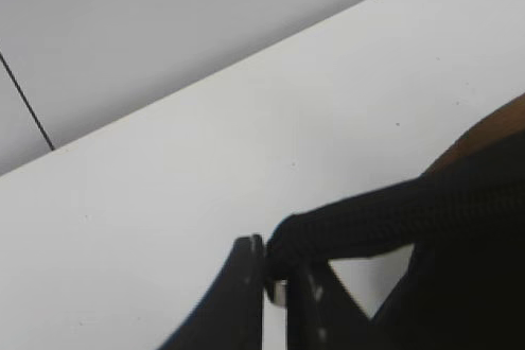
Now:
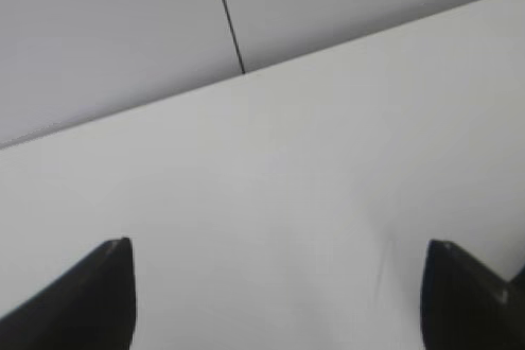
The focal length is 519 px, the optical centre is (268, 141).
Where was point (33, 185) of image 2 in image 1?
out of view
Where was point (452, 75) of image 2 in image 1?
[262, 80]
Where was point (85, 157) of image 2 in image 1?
out of view
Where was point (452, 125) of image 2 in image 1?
[267, 129]
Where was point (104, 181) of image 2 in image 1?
out of view
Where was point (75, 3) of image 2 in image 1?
out of view
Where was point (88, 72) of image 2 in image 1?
out of view
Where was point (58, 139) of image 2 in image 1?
out of view
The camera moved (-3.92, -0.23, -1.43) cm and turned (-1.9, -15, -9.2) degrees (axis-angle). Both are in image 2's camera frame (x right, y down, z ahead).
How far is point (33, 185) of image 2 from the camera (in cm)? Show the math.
Same point in image 1: out of view, so can't triangulate
Depth: about 45.2 cm
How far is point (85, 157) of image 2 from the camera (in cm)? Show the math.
Same point in image 1: out of view, so can't triangulate
Depth: about 46.6 cm
